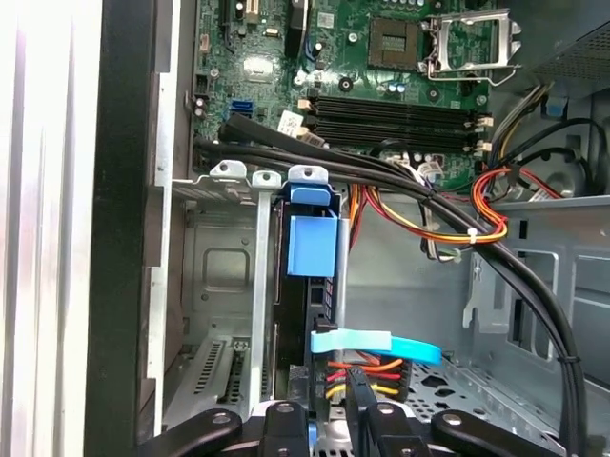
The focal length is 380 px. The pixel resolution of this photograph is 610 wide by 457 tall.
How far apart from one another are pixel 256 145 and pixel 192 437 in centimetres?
18.1

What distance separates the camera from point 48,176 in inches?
11.75

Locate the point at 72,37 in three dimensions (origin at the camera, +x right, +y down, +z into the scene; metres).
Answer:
(-0.186, -0.156, 0.298)

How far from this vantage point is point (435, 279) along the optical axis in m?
0.339

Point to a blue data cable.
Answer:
(382, 345)

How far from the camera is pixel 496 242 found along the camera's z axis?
9.34 inches

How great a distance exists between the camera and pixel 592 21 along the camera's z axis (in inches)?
9.06

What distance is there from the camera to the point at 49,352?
0.302 metres

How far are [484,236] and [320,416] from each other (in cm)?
14.5

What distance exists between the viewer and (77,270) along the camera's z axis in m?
0.301

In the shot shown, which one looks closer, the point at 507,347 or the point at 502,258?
the point at 502,258

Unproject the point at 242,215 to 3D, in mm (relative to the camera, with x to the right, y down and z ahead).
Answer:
(-52, -14, 314)

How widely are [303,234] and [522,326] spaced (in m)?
0.268

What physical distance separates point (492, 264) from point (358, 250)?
0.116m

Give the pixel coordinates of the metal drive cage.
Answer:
(262, 286)

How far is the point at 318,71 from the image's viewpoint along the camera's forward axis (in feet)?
0.999

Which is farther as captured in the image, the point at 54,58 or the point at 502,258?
the point at 54,58

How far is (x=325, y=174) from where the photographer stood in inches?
6.46

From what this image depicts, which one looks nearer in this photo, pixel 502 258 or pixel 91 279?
pixel 91 279
